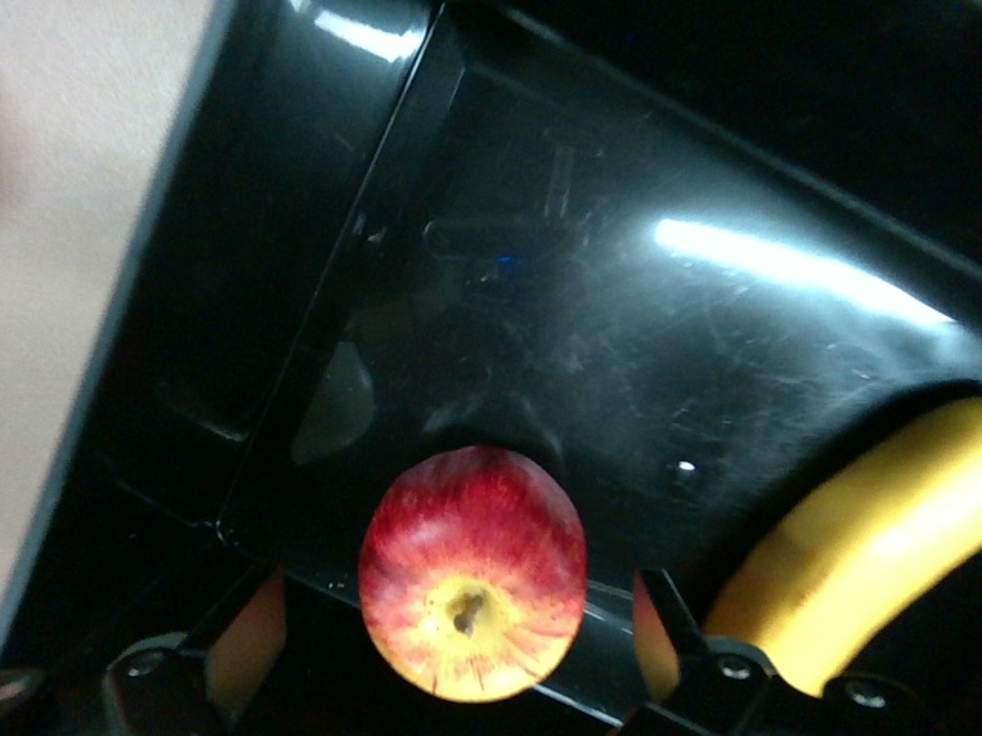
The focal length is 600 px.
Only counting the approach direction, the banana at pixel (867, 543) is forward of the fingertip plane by 2 centimeters.
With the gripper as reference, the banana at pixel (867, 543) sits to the right.
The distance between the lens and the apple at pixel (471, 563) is 16 centimeters.
